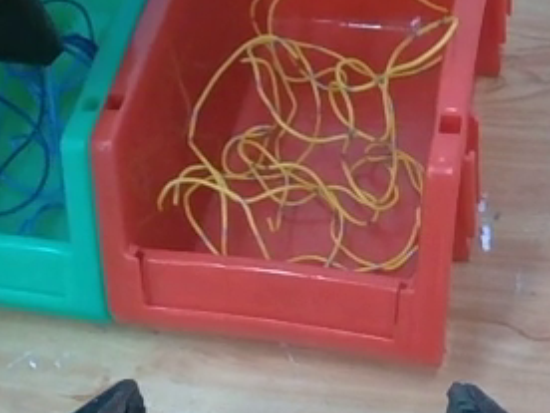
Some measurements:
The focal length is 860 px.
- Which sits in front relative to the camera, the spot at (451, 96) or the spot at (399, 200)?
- The spot at (451, 96)
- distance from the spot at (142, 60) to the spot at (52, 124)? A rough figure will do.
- About 12 centimeters
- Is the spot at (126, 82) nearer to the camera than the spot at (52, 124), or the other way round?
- The spot at (126, 82)
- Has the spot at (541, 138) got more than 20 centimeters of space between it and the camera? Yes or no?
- Yes
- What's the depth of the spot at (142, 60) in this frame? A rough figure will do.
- About 30 centimeters
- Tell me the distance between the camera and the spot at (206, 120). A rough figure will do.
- About 35 centimeters
